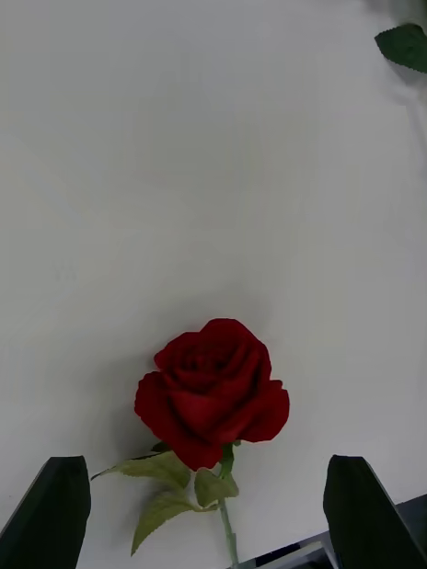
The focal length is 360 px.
The distance from the camera to the point at (317, 389) is 302 millimeters.
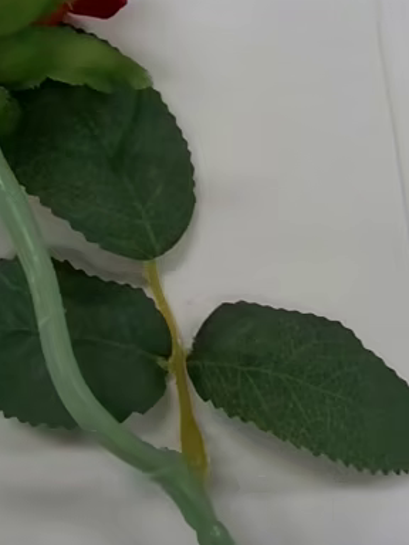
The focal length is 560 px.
The distance from the camera to the point at (7, 479) is 107 millimeters.
